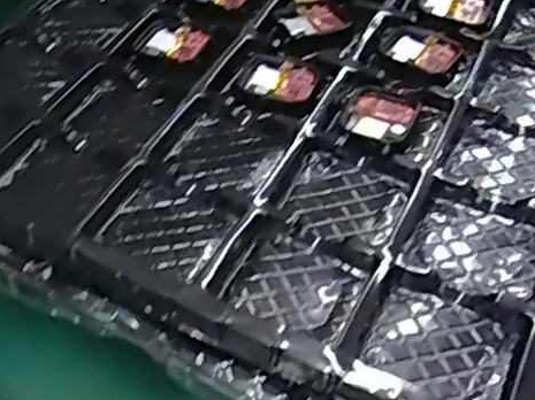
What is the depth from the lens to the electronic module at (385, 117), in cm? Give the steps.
Opposite edges: (348, 108), (412, 126)
Real size across the view ≈ 3.6 cm
Size in pixels = √((412 − 348)² + (126 − 108)²) = 66 px
Focal length ≈ 720 px
Distance from the camera = focal length × real size / size in pixels = 720 × 3.6 / 66 = 39.3 cm
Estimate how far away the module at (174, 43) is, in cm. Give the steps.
Opposite edges: (150, 35), (204, 49)
Real size across the view ≈ 3.4 cm
Size in pixels = √((204 − 150)² + (49 − 35)²) = 56 px
Distance from the camera = focal length × real size / size in pixels = 720 × 3.4 / 56 = 43.7 cm
